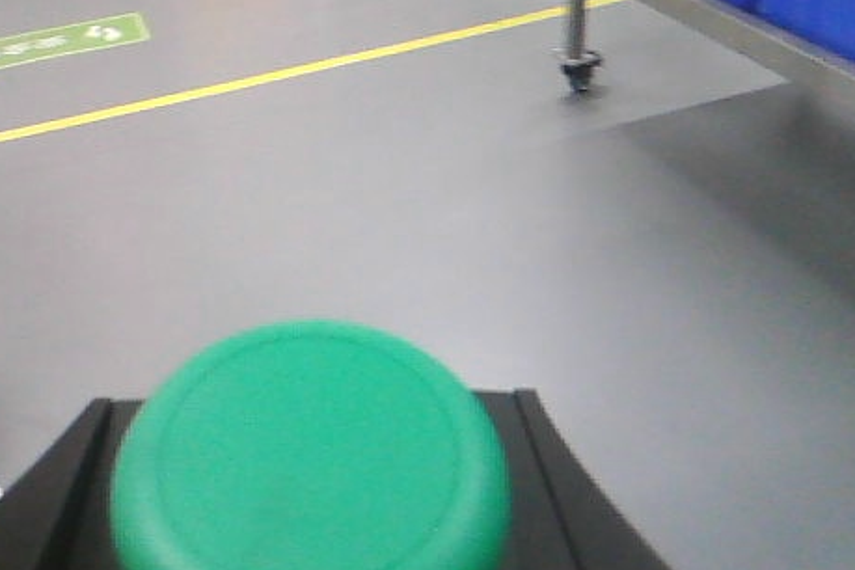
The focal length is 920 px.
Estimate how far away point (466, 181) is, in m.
2.083
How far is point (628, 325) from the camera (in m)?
1.643
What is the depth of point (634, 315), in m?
1.660
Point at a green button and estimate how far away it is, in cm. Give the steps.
Location: (310, 496)
Opposite edges: (112, 502), (507, 502)
Size in pixels = 507 - 112 = 395 px
Physical size ≈ 3.5 cm
Depth = focal length * physical size / size in pixels = 920 * 3.5 / 395 = 8.2 cm
